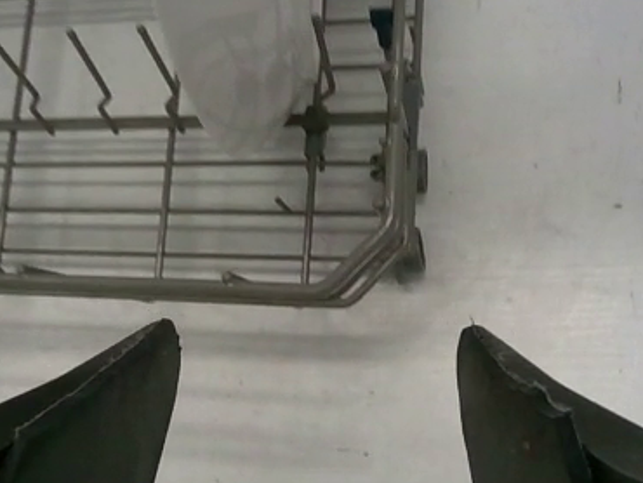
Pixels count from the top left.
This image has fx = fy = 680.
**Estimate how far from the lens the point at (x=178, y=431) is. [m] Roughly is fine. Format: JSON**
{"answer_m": 0.41}

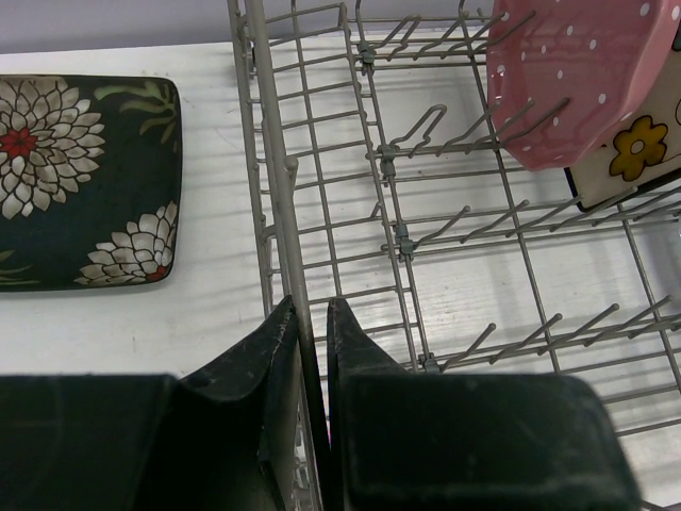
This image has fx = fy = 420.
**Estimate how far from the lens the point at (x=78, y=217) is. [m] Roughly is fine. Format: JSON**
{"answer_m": 0.35}

